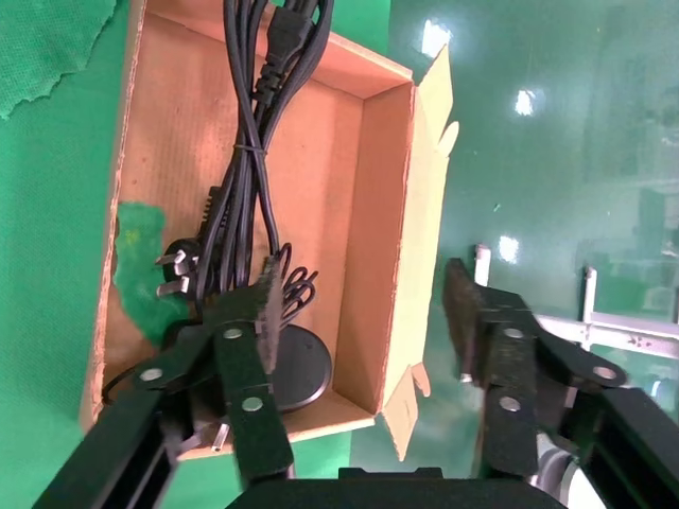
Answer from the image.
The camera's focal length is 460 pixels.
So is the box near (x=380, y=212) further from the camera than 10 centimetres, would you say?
yep
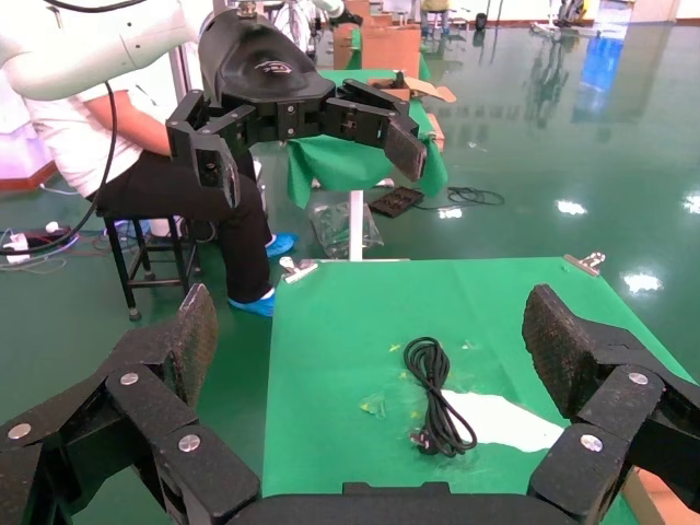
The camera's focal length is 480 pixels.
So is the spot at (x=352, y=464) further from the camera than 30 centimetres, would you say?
yep
